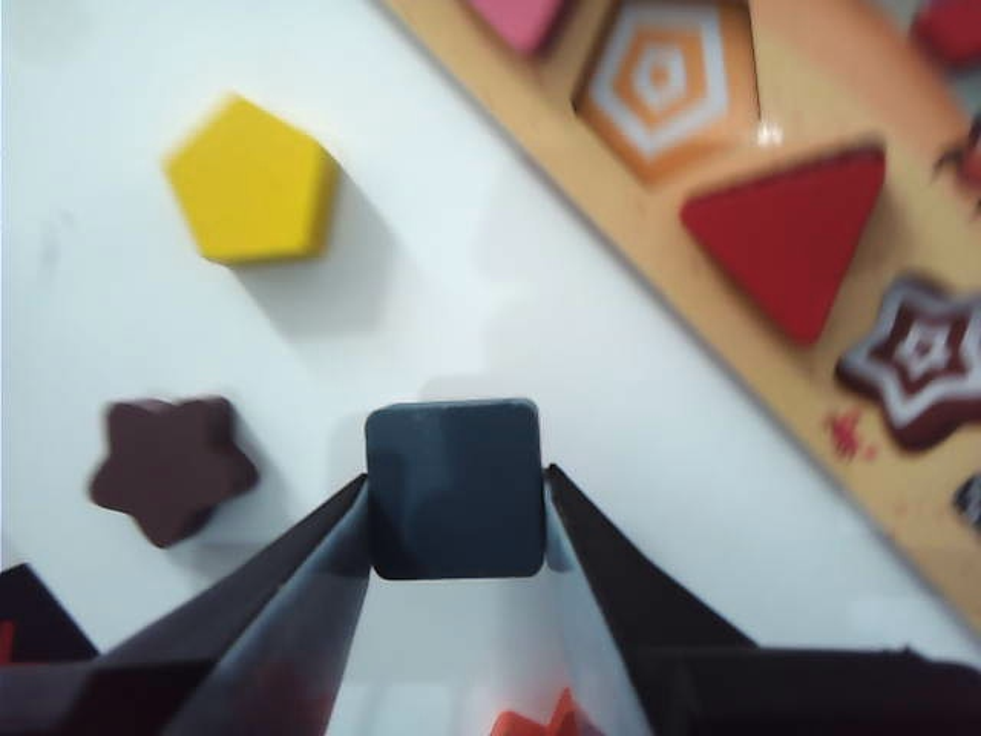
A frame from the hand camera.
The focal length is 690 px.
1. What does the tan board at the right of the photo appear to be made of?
Wood
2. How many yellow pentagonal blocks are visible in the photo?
One
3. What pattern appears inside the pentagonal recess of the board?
Concentric orange and white pentagons
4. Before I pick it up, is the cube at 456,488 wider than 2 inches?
No.
